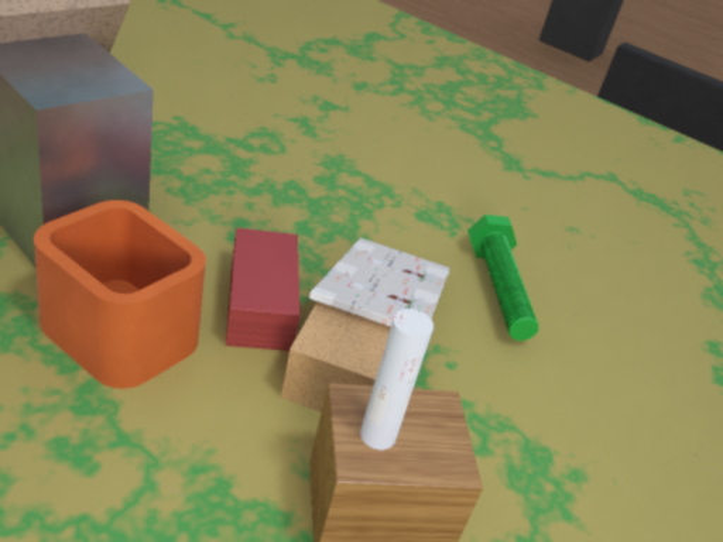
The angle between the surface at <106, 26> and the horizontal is 60 degrees.
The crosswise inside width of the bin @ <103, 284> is 5.0 cm.
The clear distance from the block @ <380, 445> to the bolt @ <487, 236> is 11.7 cm.
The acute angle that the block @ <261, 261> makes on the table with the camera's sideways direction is 85 degrees.
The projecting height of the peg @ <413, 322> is 6.8 cm.
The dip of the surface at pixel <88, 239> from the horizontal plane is 90 degrees.
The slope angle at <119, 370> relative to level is 90 degrees.
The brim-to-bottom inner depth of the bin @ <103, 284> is 5.2 cm.
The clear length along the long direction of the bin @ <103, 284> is 6.5 cm.
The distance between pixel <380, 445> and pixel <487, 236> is 25.6 cm.
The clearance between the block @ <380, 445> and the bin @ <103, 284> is 9.5 cm.
